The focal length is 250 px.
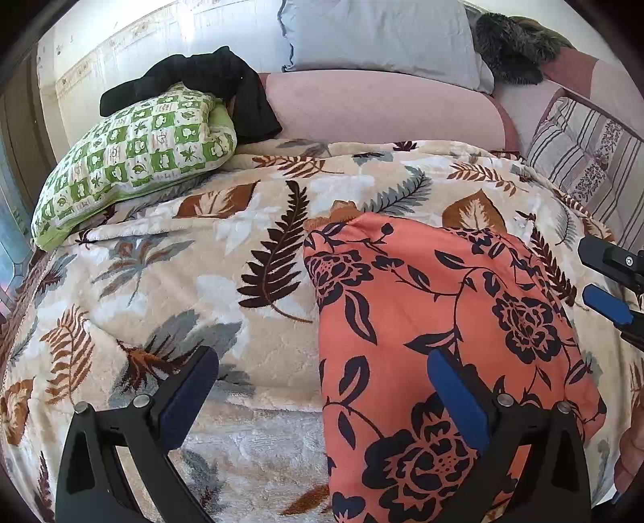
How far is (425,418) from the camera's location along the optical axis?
0.106 meters

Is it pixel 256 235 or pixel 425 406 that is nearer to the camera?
pixel 425 406

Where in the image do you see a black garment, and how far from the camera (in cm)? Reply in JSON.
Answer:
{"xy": [224, 84], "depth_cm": 39.2}

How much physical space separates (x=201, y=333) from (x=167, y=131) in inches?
13.49

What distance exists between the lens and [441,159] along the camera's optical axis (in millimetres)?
434

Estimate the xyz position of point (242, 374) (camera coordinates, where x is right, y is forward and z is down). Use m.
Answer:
(-0.061, 0.176, 0.076)

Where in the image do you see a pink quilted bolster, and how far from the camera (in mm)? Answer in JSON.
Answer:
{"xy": [382, 109], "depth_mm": 438}

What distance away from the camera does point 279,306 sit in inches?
8.70

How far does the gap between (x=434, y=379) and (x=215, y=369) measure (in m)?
0.100

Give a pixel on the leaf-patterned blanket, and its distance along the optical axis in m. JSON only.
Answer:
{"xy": [181, 281], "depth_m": 0.242}

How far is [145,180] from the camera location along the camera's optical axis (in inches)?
12.71

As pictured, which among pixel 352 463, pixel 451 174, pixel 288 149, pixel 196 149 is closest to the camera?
pixel 352 463

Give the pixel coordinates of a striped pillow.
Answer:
(584,161)

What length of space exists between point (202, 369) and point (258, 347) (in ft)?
0.343

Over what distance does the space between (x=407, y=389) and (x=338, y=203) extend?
0.615 ft

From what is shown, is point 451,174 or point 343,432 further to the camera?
point 451,174

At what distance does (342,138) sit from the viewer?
0.464 meters

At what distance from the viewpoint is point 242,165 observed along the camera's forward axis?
1.433 ft

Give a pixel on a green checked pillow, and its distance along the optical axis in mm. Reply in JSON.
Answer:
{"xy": [133, 161], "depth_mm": 292}

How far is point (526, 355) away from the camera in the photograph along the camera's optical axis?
0.400 ft

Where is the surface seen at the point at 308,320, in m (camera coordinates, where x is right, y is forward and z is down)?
(-0.011, 0.210, 0.038)

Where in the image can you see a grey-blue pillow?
(378,36)

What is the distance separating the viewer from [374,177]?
0.376m
